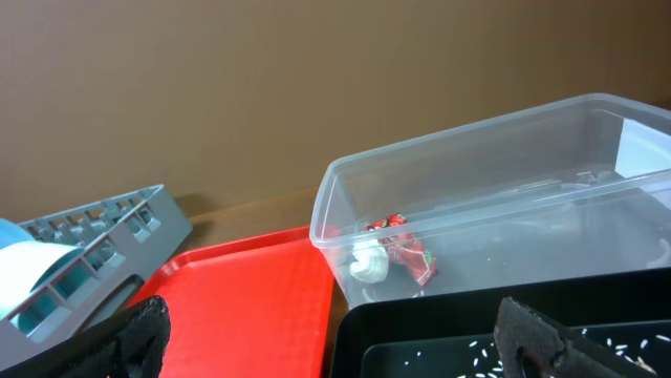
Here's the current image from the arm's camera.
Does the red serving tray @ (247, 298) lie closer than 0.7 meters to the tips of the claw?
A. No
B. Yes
B
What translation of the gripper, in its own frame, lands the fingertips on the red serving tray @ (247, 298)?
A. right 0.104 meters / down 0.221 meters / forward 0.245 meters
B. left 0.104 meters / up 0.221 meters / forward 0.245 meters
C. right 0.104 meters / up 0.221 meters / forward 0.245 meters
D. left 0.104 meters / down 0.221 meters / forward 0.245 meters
D
